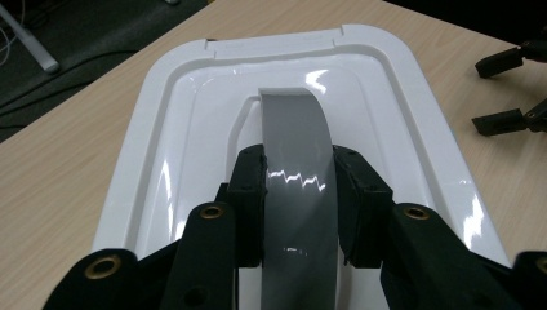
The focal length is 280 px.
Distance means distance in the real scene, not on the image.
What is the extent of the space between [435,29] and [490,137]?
191 mm

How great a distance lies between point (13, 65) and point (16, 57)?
6.5 centimetres

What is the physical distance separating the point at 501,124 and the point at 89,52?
1792mm

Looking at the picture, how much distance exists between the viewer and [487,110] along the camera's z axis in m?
0.32

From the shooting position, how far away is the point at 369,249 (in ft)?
0.26

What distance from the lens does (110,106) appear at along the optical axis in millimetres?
369

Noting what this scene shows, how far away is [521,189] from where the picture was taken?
270 millimetres

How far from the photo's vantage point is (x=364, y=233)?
3.07 inches

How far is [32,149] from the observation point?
34.1 cm

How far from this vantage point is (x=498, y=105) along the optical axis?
32.4 centimetres

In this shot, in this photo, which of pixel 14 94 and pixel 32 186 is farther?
pixel 14 94

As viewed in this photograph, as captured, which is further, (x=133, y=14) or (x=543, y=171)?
(x=133, y=14)

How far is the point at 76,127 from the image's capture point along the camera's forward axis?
0.35 m

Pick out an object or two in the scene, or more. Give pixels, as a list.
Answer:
- grey handle [299,187]

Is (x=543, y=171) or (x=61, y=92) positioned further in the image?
(x=61, y=92)

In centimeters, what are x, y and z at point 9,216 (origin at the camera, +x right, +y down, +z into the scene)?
(-28.0, 6.5, 29.5)

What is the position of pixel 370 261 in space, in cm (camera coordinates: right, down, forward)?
(2.8, 3.1, 8.1)

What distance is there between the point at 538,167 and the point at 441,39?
8.18 inches
